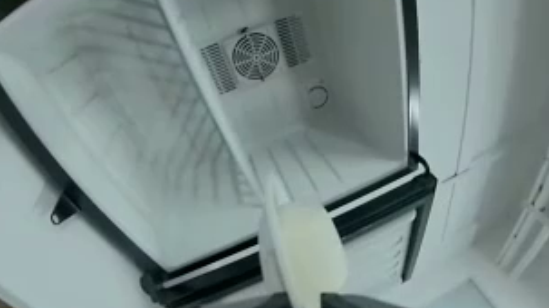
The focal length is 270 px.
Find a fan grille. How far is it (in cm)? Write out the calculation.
Pixel: (256, 57)
Endpoints: (238, 73), (272, 38)
Span in pixels = sqrt((272 - 238)^2 + (73 - 38)^2) = 49 px
Physical span: about 8.3 cm
Depth = focal length * physical span / span in pixels = 270 * 8.3 / 49 = 45.7 cm
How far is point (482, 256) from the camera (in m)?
2.546
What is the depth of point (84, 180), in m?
0.257
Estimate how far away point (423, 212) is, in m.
0.439
